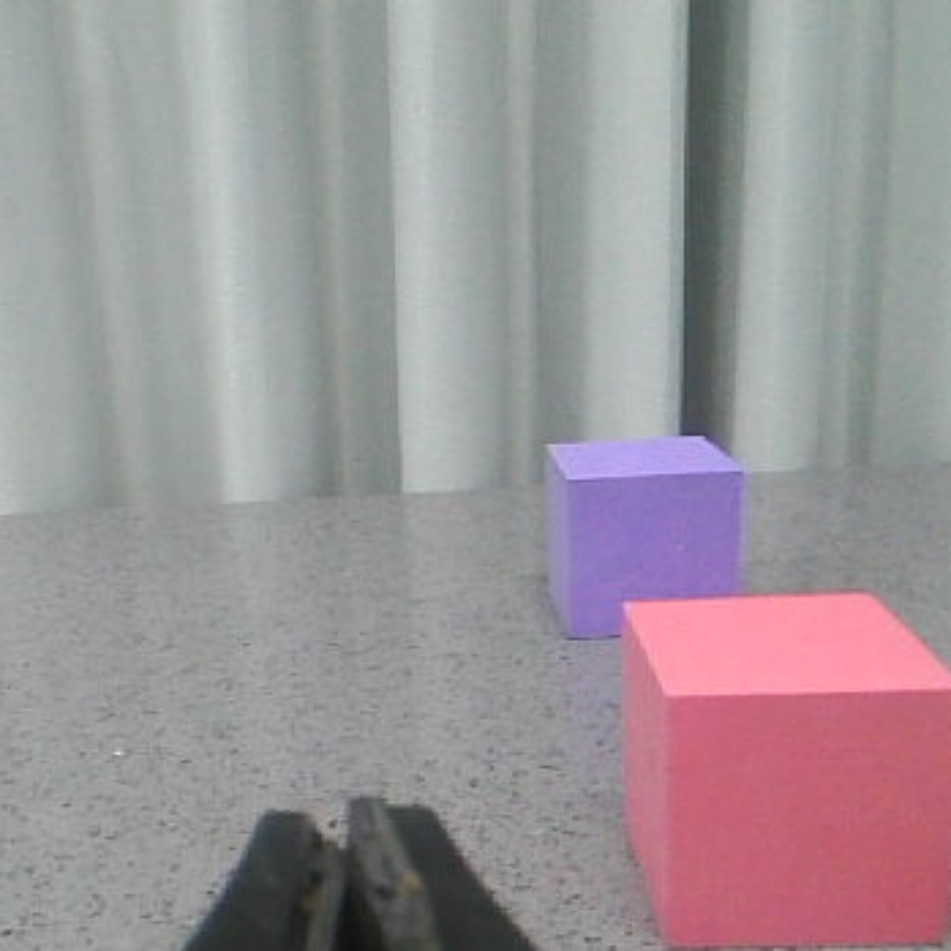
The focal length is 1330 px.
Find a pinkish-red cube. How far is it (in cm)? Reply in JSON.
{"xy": [788, 720], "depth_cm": 27.6}
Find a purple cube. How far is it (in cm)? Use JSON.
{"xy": [644, 524], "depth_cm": 47.1}
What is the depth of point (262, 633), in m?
0.51
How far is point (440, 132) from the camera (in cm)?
66.4
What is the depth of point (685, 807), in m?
0.28
